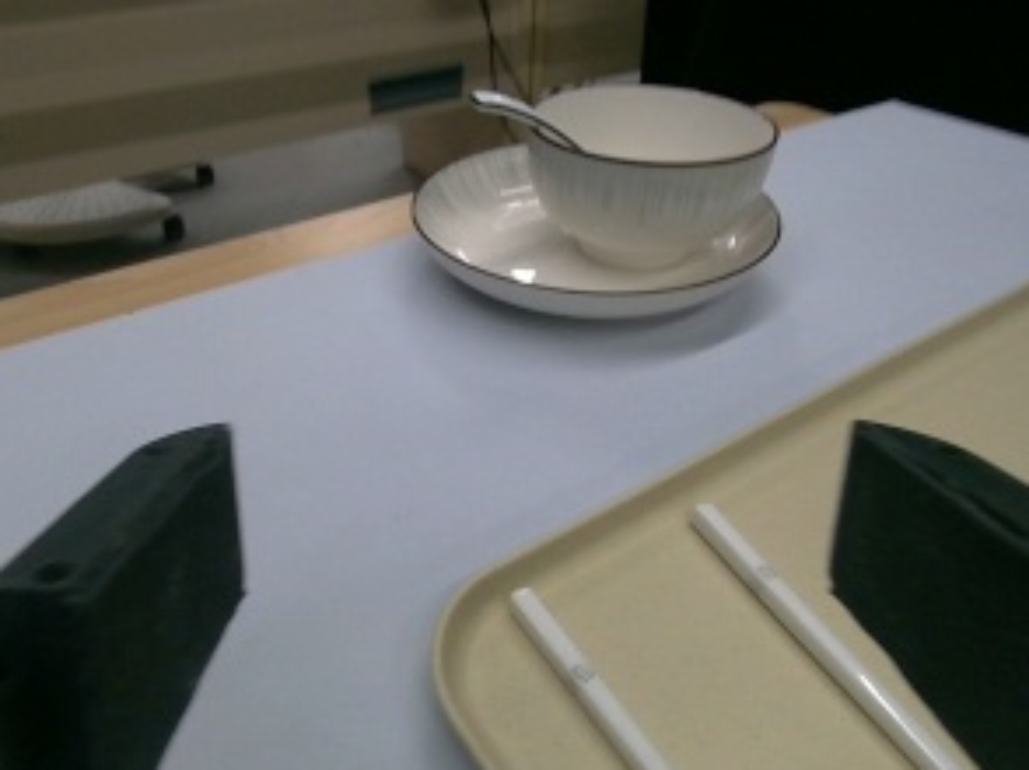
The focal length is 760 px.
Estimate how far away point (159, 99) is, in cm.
123.7
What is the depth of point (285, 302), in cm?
37.0
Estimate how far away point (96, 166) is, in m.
1.252
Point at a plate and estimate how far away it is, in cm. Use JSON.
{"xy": [495, 236], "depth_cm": 40.2}
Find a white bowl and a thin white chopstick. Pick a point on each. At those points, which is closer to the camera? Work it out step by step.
White bowl: pixel (659, 183), depth: about 31.3 cm
Thin white chopstick: pixel (747, 558), depth: about 23.0 cm
Depths: 23.0 < 31.3
Answer: thin white chopstick
